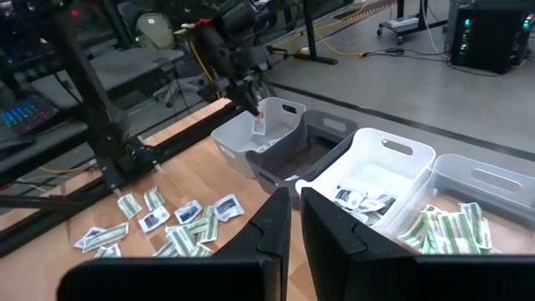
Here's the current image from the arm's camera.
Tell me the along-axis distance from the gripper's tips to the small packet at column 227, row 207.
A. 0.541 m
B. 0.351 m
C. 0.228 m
B
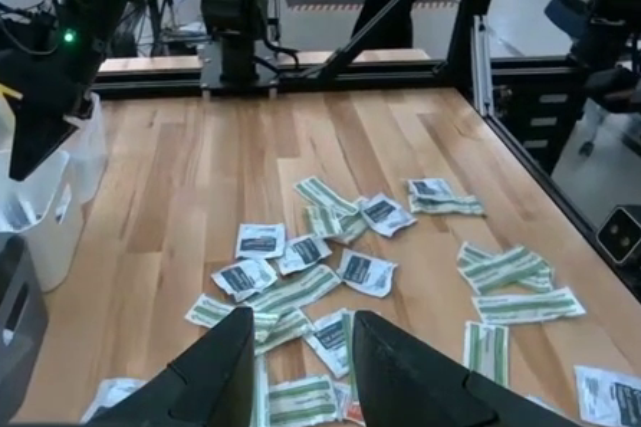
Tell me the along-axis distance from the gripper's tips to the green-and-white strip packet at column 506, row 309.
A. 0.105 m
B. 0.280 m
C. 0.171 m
B
